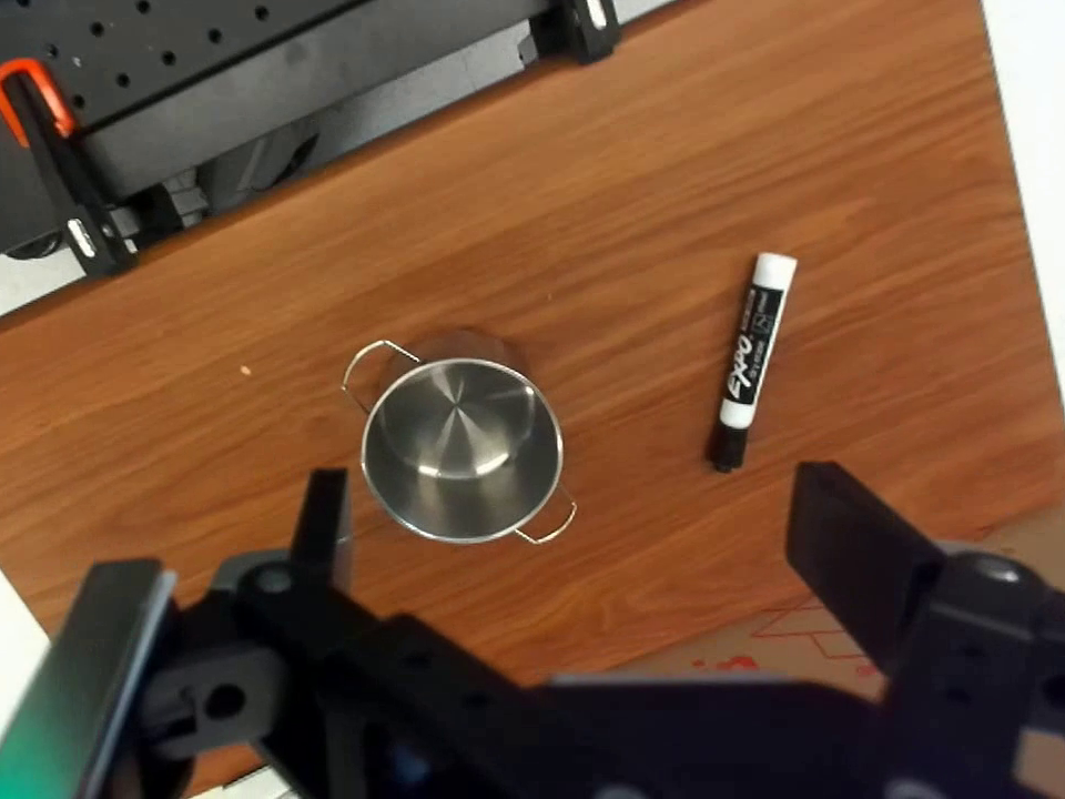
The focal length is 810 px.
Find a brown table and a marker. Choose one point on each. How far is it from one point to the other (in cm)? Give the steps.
Brown table: at (666, 167), depth ≈ 41.6 cm
Marker: at (753, 344), depth ≈ 43.8 cm
Gap in the image plane ≈ 10.4 cm
Depth gap = 43.8 - 41.6 = 2.2 cm
Total distance = √(gap in the image plane² + depth gap²) = √(10.4² + 2.2²) = 10.6 cm
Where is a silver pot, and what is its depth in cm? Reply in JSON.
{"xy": [462, 449], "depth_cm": 46.0}
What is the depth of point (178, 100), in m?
0.417
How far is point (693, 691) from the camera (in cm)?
9.0
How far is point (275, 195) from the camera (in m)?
0.421
